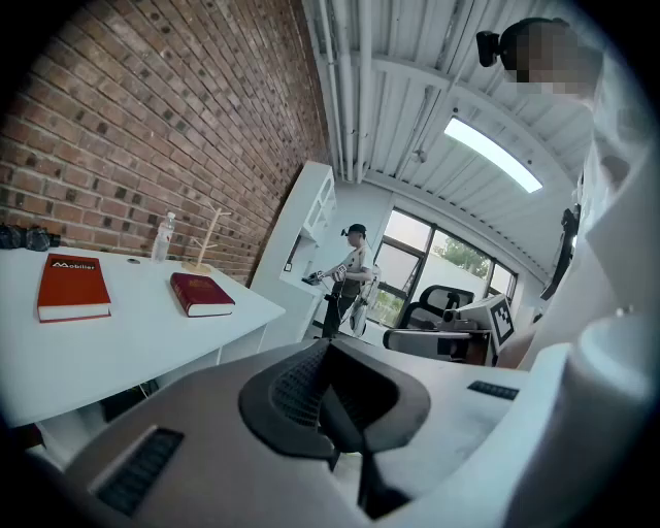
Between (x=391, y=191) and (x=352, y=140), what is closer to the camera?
(x=352, y=140)

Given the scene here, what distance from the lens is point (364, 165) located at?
2354mm

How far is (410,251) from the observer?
2.662 meters

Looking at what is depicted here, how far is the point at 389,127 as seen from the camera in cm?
149.1

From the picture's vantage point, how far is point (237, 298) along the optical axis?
61.6cm

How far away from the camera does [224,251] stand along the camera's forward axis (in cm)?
97.6

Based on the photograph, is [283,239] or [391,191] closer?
[283,239]

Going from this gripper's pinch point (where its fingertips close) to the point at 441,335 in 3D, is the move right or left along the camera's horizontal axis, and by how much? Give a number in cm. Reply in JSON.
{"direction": "right", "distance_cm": 11.5}

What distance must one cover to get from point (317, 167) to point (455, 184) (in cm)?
210.8

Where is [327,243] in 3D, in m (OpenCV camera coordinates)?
(-0.006, -0.363, 2.580)

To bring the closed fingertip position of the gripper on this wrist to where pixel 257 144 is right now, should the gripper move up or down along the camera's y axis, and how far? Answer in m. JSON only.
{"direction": "up", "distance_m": 0.843}

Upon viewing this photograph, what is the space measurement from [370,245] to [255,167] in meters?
2.043

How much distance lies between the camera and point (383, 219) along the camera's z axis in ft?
8.251

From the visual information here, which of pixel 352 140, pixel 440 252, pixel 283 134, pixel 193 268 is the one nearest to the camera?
pixel 193 268

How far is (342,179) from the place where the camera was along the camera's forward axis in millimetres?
2571

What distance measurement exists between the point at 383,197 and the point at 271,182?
2.074m

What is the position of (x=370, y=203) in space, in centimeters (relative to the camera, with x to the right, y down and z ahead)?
(74.9, -108.2, 256.1)

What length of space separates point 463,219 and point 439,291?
2.450 meters

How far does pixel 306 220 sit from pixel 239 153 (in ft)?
2.447

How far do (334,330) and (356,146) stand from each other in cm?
242.8

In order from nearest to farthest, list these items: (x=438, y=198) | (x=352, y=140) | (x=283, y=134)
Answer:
(x=283, y=134)
(x=352, y=140)
(x=438, y=198)

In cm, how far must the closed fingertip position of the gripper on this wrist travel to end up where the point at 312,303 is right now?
126.5

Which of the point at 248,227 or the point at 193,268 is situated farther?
the point at 248,227

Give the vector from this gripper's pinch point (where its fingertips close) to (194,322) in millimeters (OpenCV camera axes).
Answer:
(-370, 101, 224)

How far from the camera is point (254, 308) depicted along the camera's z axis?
23.63 inches

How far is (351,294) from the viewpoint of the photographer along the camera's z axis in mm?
1775

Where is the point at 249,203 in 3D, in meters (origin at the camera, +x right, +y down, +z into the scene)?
(-0.573, -0.452, 1.023)
